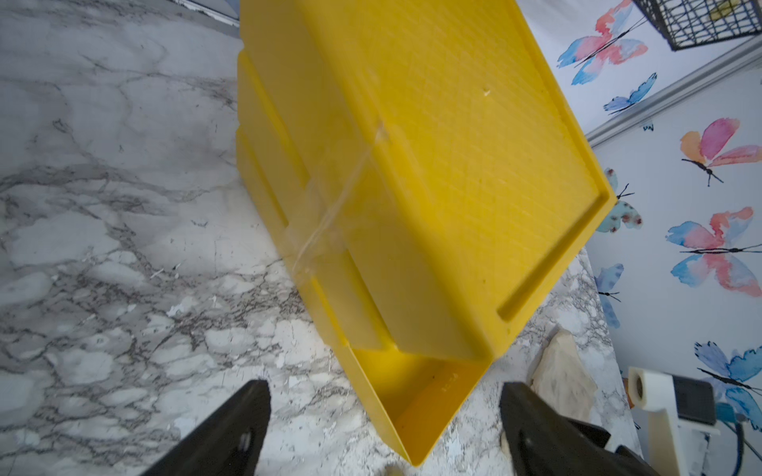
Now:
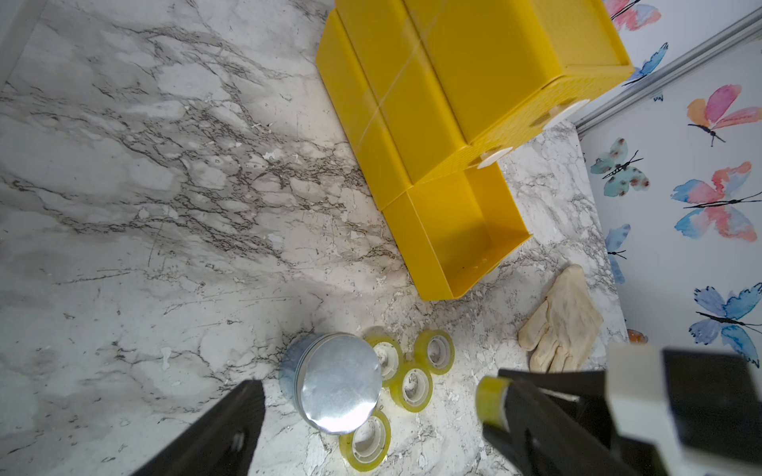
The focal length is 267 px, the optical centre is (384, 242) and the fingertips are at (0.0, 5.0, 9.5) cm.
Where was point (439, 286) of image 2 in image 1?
[396, 447]
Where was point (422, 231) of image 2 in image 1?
[369, 388]
